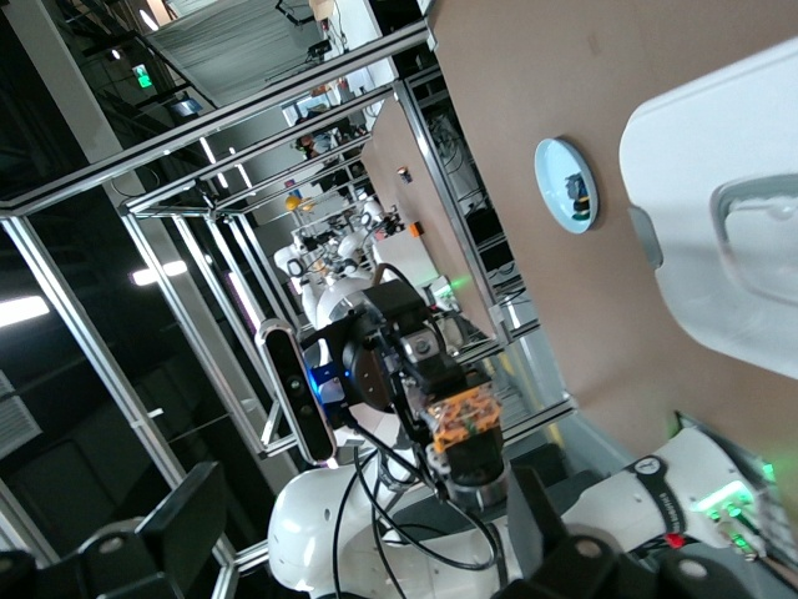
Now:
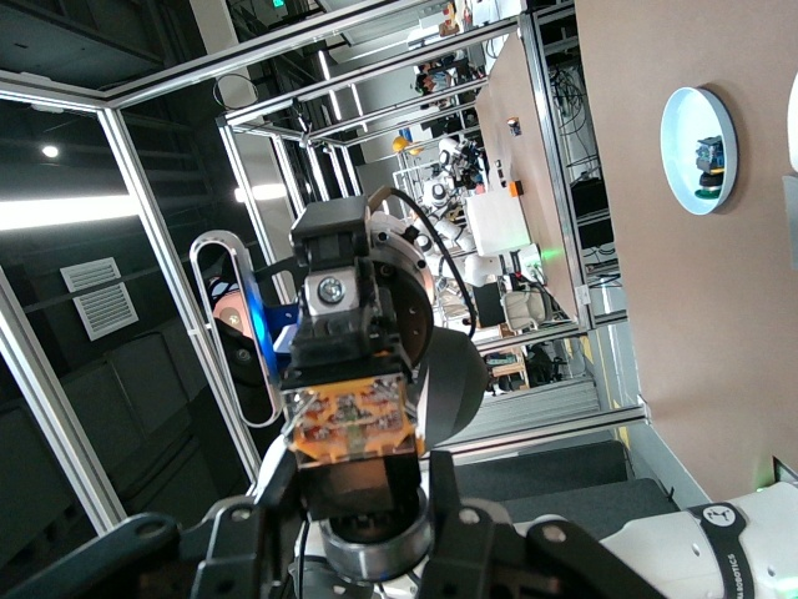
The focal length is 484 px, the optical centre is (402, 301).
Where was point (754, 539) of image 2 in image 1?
[675, 477]
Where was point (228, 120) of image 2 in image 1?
[130, 208]
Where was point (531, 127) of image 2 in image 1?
[421, 174]
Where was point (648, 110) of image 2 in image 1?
[522, 156]
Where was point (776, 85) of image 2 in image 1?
[609, 136]
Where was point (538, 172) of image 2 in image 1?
[434, 212]
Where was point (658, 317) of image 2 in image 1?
[565, 320]
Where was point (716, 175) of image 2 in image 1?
[584, 202]
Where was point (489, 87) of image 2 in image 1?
[373, 142]
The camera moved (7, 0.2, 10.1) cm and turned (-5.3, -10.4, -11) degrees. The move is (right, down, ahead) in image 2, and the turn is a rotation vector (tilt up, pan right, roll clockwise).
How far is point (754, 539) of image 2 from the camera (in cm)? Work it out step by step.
In image 1: (675, 477)
Lens distortion: small
With the camera's turn undone = (675, 477) rotated by (5.3, 10.4, 11) degrees = (752, 507)
Shift in y = 507 - 539 = -32 px
Pixels from centre = 507 - 301 = 206 px
Depth = (focal length * move down - pixels from centre * move ahead) / shift = (484 * 0.2 - 206 * 10.1) / (-32) = (96.8 - 2080.6) / (-32) = -1983.8 / (-32) = 62.0 cm
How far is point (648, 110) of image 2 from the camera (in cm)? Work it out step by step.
In image 1: (522, 156)
Lens distortion: small
With the camera's turn undone = (522, 156) rotated by (5.3, 10.4, 11) degrees = (660, 131)
Shift in y = 131 - 110 = 21 px
Pixels from centre = 131 - 301 = -170 px
Depth = (focal length * move down - pixels from centre * move ahead) / shift = (484 * 0.2 - (-170) * 10.1) / 21 = (96.8 - (-1717)) / 21 = 1813.8 / 21 = 86.4 cm
